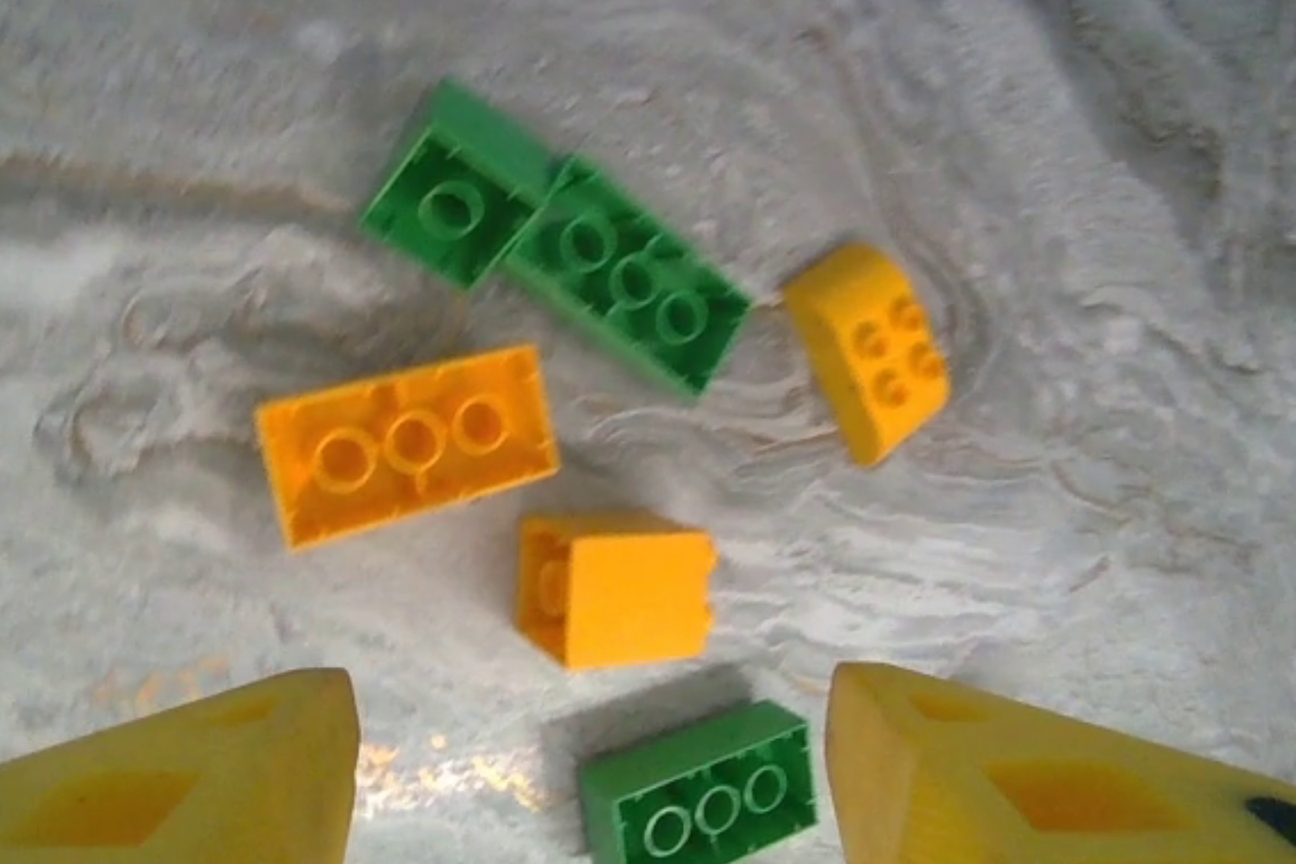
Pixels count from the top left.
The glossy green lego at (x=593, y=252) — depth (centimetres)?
22.2 centimetres.
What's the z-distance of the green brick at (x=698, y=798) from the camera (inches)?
9.4 inches.
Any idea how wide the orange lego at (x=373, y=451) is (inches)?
1.2 inches.
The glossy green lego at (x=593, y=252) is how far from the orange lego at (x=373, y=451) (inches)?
2.8 inches.
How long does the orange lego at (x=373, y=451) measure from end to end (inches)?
2.5 inches.
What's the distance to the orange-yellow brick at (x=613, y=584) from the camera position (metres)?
0.213 metres.
